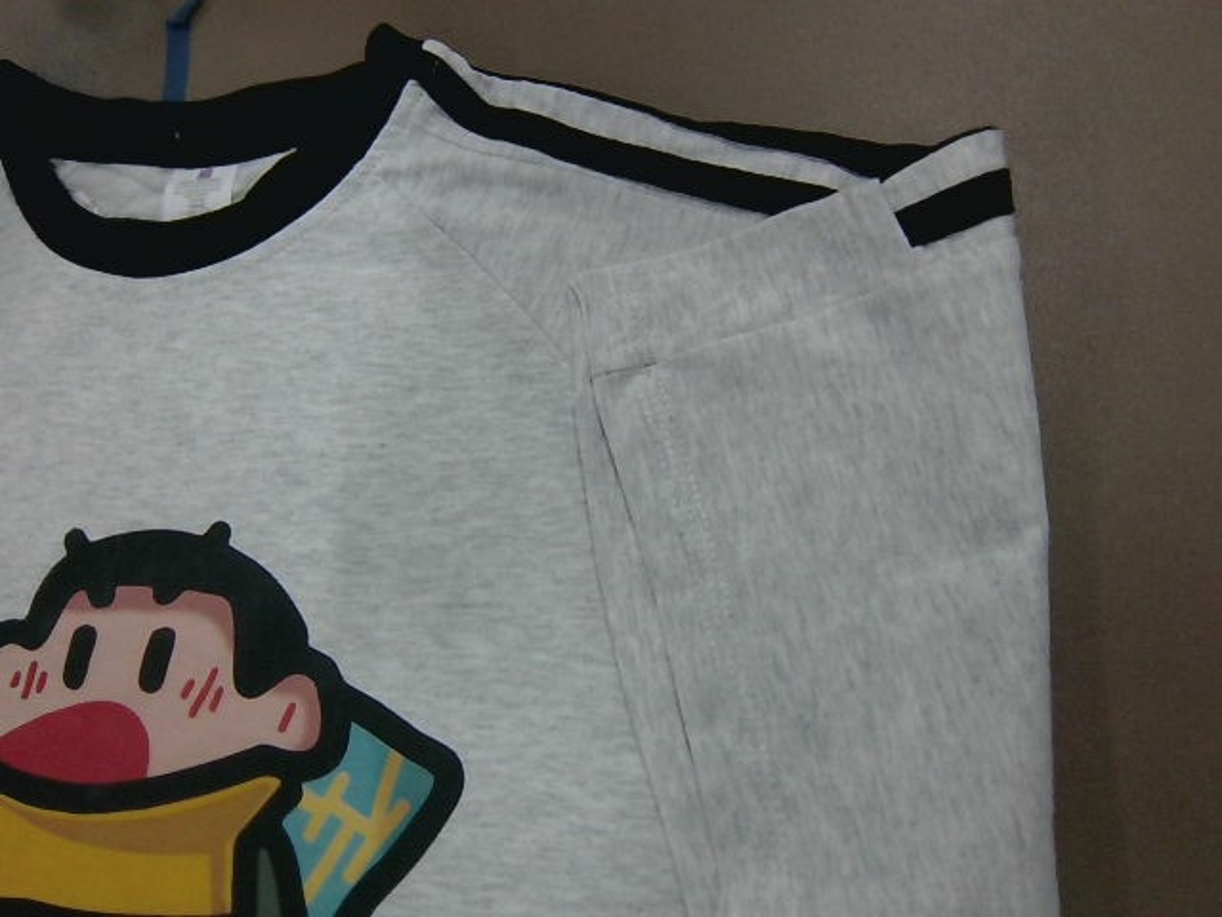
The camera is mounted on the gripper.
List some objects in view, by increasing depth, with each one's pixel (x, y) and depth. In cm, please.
1. light gray t-shirt: [438, 486], 26.5 cm
2. blue strap: [178, 27], 33.7 cm

